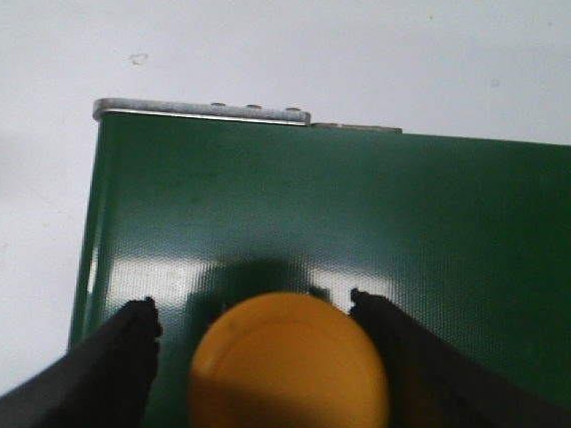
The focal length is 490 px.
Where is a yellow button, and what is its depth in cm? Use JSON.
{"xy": [289, 391], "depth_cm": 9.7}
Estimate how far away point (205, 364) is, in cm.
10.0
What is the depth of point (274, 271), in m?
0.170
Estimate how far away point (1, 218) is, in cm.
24.5
